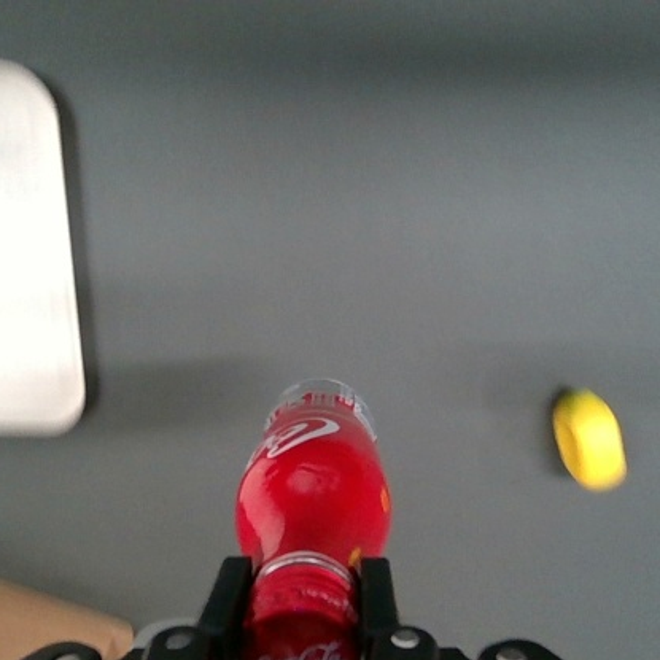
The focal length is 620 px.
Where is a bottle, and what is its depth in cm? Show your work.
Pixel: (314, 493)
Edges: (240, 544), (384, 544)
Span in pixels = 384 - 240 = 144 px
Real span: about 4.1 cm
Distance = focal length * real span / span in pixels = 620 * 4.1 / 144 = 17.7 cm
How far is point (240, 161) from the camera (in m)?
0.437
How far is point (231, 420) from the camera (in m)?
0.507
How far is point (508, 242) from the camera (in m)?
0.472
